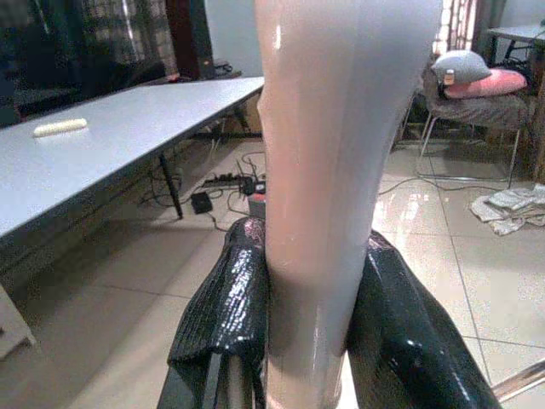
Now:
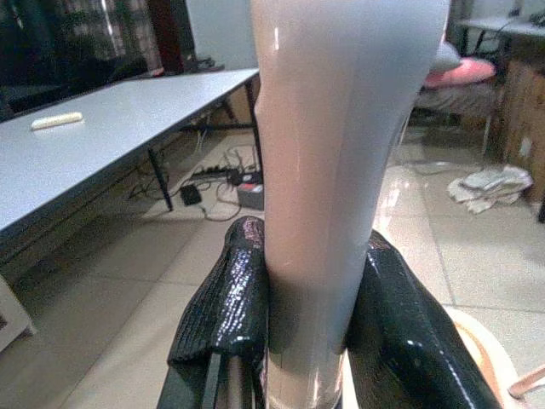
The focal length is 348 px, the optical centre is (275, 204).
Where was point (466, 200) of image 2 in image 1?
[491, 220]
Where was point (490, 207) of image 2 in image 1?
[519, 229]
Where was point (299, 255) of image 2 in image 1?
moved
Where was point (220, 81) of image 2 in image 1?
[237, 87]
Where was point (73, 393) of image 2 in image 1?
out of view
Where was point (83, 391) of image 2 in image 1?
out of view
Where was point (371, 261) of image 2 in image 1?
on the gripper
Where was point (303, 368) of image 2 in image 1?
moved
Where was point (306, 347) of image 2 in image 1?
moved
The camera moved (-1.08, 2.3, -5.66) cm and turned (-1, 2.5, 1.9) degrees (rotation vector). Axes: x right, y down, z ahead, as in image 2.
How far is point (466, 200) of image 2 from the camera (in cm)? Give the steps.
In image 1: (491, 220)
Lens distortion: small
Without the rotation = (491, 220) rotated by (1, -2.5, -1.9) degrees = (471, 207)
Shift in y = 207 - 200 = 7 px, too small to triangulate
Depth by eye ~ 140.9 cm
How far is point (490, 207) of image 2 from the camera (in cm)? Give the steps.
In image 1: (519, 229)
Lens distortion: small
Without the rotation = (519, 229) rotated by (1, -2.5, -1.9) degrees = (497, 215)
Shift in y = 215 - 207 = 8 px, too small to triangulate
Depth by eye ~ 135.7 cm
